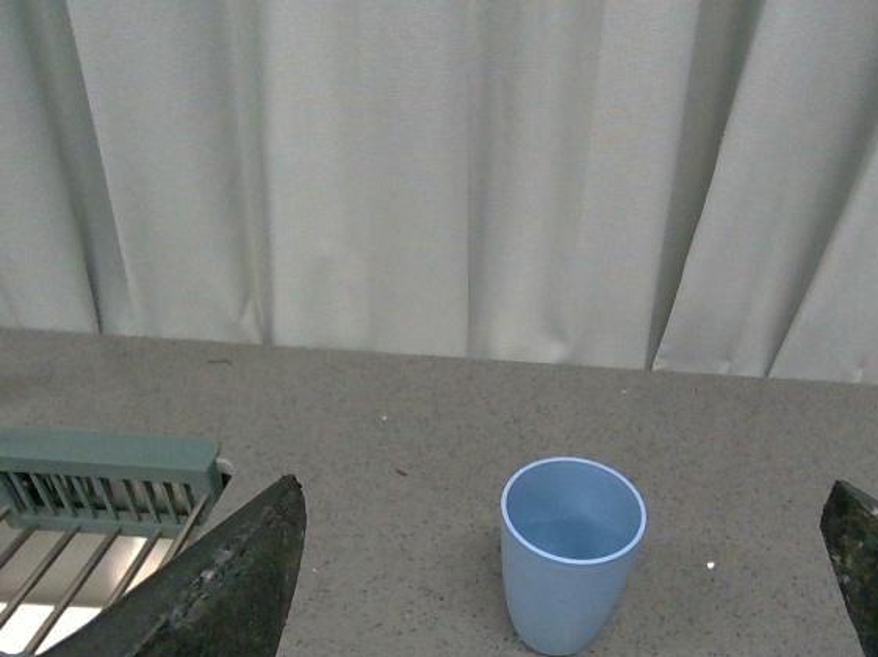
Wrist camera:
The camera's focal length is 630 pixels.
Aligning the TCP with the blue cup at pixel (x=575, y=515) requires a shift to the right.
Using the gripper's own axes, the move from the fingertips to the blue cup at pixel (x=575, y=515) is 3.8 cm to the right, 19.7 cm down and 22.1 cm forward.
